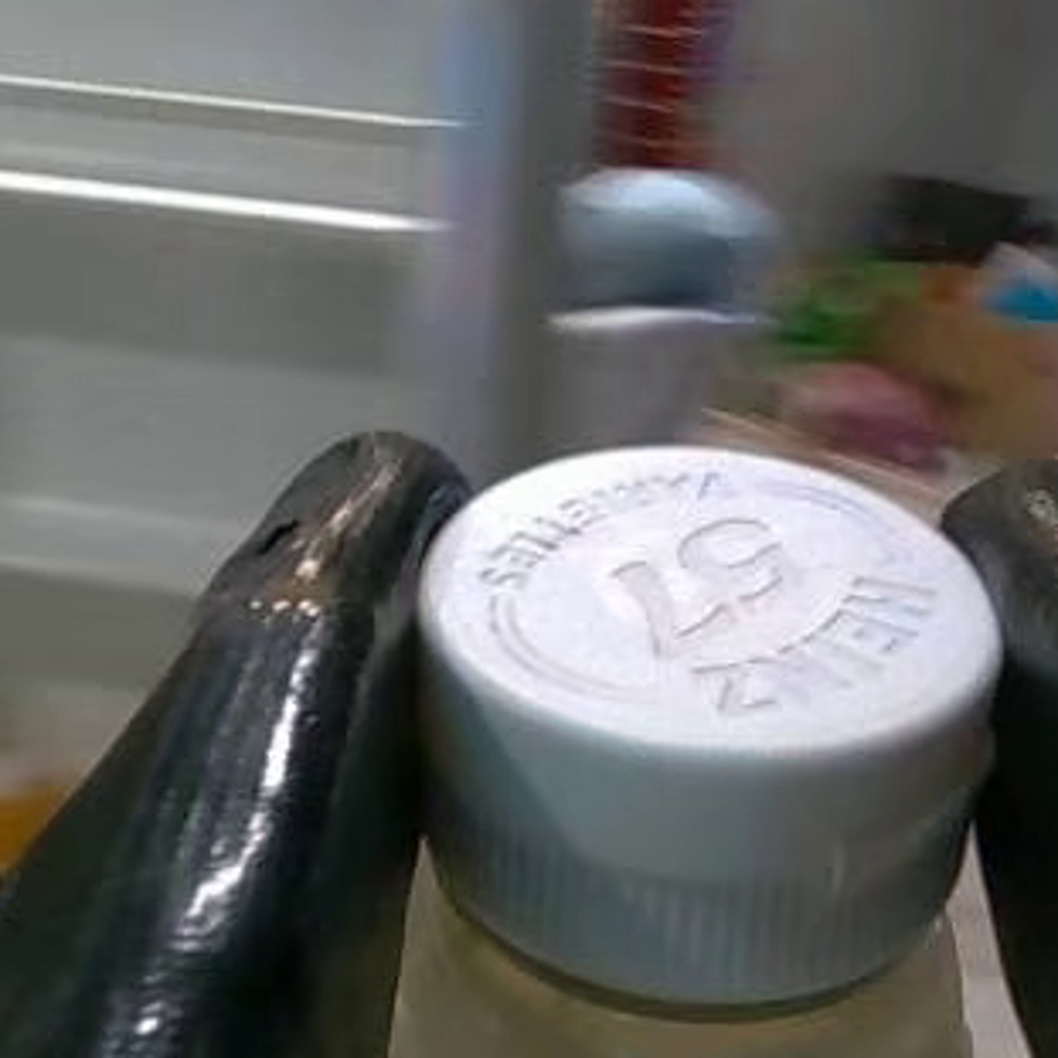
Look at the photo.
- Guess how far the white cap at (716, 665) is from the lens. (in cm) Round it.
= 8
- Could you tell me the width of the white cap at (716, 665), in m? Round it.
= 0.03
